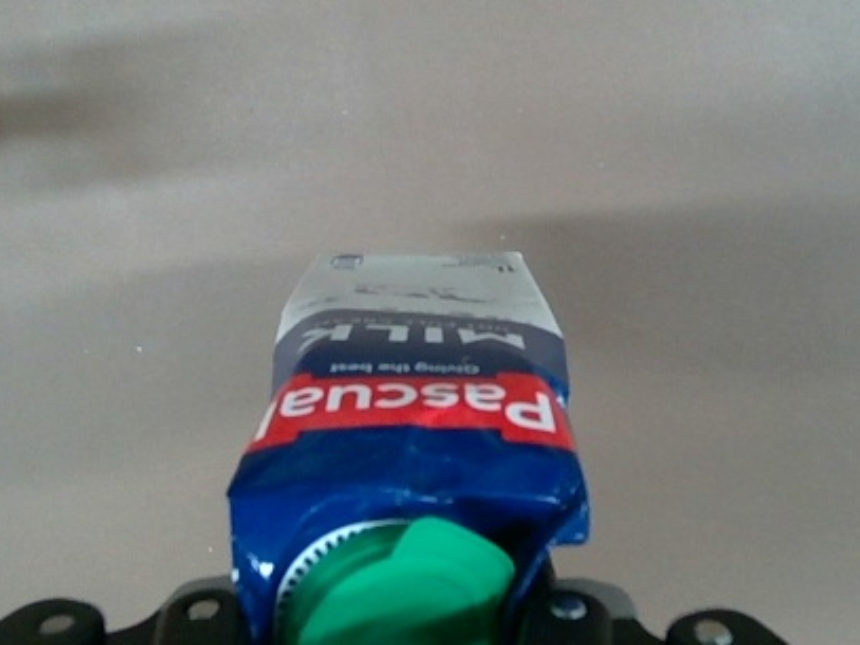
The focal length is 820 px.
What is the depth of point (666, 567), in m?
0.496
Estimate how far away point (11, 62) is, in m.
0.434
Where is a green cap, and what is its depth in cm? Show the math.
Position in the image: (389, 627)
Opposite edges: (279, 640), (495, 640)
Apparent size = 495 − 279 = 216 px
True size ≈ 3.1 cm
Distance from the camera = focal length × true size / apparent size = 820 × 3.1 / 216 = 11.8 cm
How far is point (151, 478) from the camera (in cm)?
47.8
